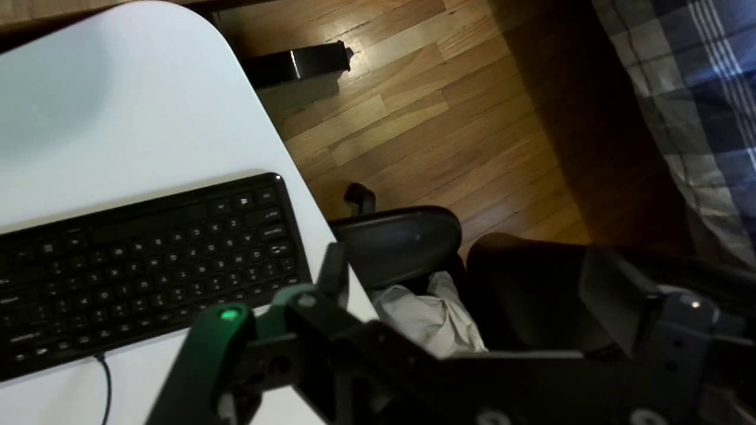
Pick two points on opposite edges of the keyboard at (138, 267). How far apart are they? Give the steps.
Real size ~ 13.7 cm
Endpoints: (121, 206), (158, 335)
Apparent size = sqrt((158 - 121)**2 + (335 - 206)**2) = 134 px
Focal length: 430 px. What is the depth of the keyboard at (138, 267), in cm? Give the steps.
Depth = focal length * real size / apparent size = 430 * 13.7 / 134 = 44.0 cm
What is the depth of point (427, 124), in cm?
128.9
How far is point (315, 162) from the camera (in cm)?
122.4
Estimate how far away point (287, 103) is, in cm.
119.4
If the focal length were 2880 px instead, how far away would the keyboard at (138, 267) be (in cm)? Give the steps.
Depth = focal length * real size / apparent size = 2880 * 13.7 / 134 = 294.4 cm
